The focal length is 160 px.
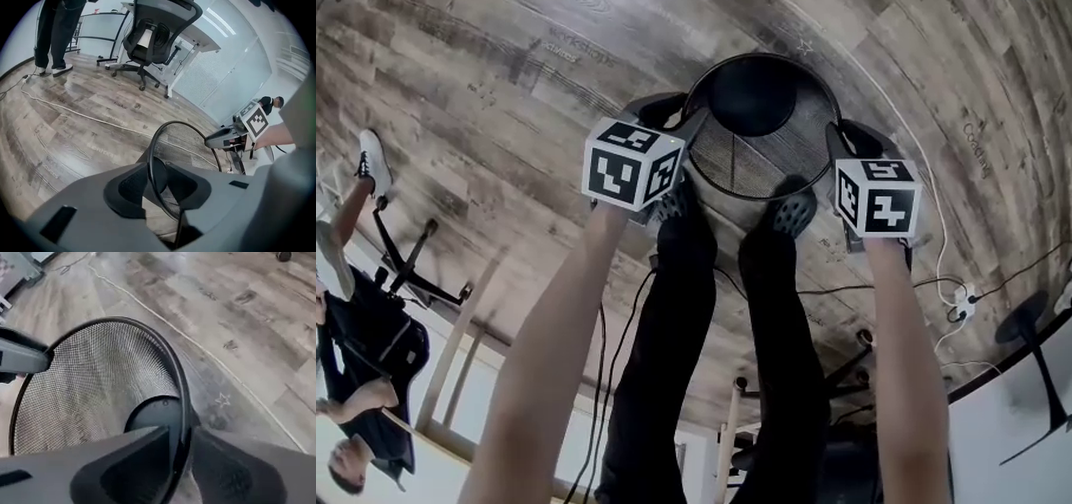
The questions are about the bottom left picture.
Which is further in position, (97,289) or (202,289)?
(97,289)

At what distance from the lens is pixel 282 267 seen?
424 mm

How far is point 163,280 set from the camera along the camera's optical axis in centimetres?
63.6

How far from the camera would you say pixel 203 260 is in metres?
0.603

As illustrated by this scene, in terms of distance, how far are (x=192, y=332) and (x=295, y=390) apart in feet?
1.059

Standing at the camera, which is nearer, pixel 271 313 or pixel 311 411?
pixel 311 411

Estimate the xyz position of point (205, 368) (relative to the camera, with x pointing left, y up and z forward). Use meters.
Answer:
(-0.122, 0.023, 0.399)

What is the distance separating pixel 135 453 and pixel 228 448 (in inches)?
1.89

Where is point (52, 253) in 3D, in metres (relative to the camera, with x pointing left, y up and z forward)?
(2.113, 2.222, 2.239)

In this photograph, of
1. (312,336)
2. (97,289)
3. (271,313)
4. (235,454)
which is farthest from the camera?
(97,289)

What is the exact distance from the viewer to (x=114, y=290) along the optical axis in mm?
744

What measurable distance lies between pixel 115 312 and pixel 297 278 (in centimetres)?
75.1

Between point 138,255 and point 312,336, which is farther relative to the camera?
point 138,255

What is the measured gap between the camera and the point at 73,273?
1194mm

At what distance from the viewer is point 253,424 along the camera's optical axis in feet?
1.007

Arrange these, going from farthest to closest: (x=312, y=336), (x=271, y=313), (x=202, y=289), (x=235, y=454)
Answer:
(x=202, y=289) > (x=271, y=313) > (x=312, y=336) > (x=235, y=454)

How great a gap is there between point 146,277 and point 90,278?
535 mm

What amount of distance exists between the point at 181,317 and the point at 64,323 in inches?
26.33

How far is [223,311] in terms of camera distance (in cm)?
44.8

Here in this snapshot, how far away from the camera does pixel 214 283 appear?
1.683ft

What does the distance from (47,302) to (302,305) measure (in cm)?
160.7

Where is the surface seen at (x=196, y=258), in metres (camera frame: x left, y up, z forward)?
(-0.178, 0.581, 0.629)

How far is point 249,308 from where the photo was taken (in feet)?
1.358
